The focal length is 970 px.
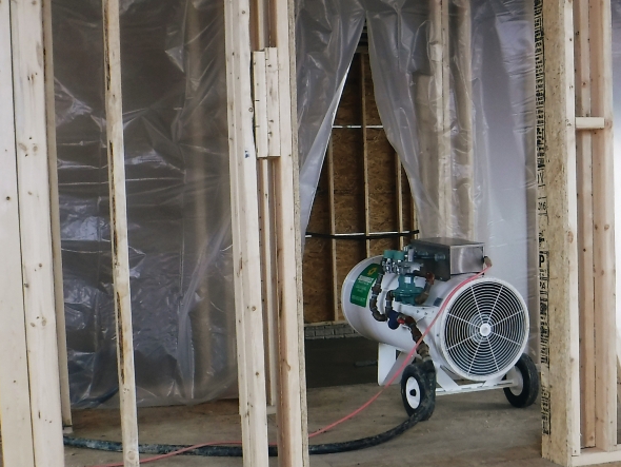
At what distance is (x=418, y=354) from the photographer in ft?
16.3

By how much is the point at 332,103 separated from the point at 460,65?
1000 millimetres

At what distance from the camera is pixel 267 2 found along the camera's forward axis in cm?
358

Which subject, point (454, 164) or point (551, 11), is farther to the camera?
point (454, 164)

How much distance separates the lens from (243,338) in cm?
352

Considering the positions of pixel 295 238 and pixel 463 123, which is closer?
pixel 295 238

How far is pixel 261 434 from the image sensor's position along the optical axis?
3.55 m

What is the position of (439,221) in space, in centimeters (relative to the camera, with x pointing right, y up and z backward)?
(80, 7, -596)

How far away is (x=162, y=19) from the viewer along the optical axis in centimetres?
555

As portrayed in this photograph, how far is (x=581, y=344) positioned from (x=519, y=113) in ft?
8.42

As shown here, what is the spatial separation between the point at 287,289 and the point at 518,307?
1787 millimetres

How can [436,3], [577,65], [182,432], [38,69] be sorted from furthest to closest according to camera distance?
[436,3] > [182,432] > [577,65] > [38,69]

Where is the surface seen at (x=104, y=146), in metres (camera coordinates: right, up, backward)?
(-1.12, 0.47, -5.52)

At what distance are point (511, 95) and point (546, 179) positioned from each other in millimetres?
2315

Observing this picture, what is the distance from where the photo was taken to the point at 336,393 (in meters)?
5.88

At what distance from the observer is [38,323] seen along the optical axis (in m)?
3.35

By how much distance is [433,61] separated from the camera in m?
5.96

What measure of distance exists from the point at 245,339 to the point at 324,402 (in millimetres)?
2224

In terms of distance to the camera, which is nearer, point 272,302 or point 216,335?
point 272,302

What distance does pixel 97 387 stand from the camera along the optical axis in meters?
5.55

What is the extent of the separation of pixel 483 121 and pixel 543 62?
6.94 feet

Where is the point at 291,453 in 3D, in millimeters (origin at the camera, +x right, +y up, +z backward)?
(-70, -810, -3557)

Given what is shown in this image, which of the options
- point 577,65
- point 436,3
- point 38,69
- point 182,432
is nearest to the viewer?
point 38,69
